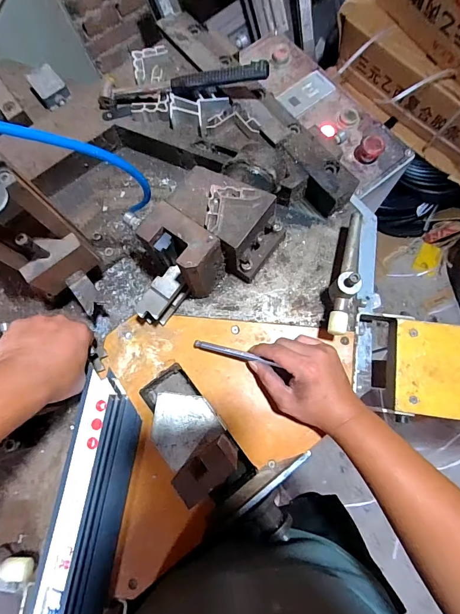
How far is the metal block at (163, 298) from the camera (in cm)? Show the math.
Edges: (179, 268), (139, 319)
Actual span ≈ 8.3 cm
Span in the image = sqrt((179 - 139)^2 + (319 - 268)^2) = 65 px
Focal length ≈ 350 px
Distance from the camera = focal length * actual span / span in the image = 350 * 8.3 / 65 = 44.7 cm
